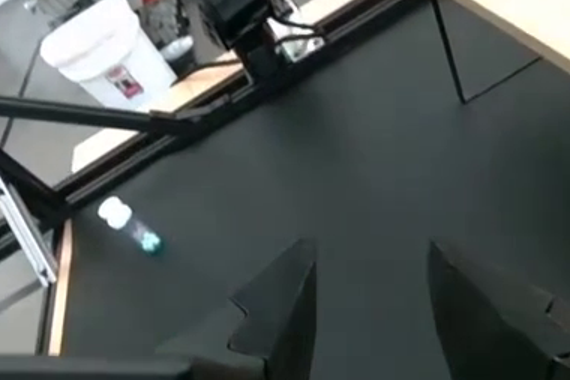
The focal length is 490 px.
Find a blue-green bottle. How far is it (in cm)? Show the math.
Location: (131, 229)
Edge pixels: (103, 200), (155, 252)
Span in pixels = √((155 − 103)² + (252 − 200)²) = 74 px
Real span ≈ 8.0 cm
Depth = focal length × real span ÷ span in pixels = 490 × 8.0 ÷ 74 = 53.0 cm
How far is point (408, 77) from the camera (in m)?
0.552
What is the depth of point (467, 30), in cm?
56.3
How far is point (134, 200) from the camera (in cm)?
62.6
